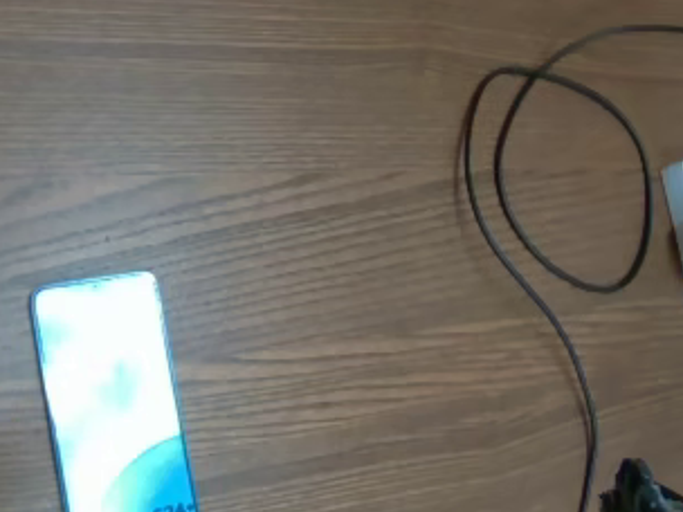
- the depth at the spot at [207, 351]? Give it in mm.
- 459 mm.
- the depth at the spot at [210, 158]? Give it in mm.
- 483 mm.
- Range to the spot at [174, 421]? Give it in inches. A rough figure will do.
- 17 in.
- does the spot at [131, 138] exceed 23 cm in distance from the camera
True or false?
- True.
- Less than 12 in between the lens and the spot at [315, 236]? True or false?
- False.
